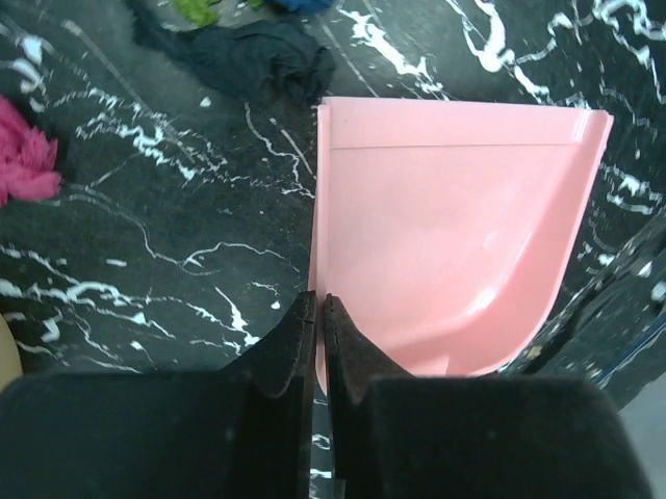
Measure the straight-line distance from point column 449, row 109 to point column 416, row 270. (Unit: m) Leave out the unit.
0.074
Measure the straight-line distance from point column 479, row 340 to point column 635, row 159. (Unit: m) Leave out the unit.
0.164
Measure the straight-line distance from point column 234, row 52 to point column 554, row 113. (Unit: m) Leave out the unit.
0.138
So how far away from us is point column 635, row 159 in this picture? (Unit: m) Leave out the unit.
0.257
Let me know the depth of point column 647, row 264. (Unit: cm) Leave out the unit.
30.6
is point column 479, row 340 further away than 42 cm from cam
No.
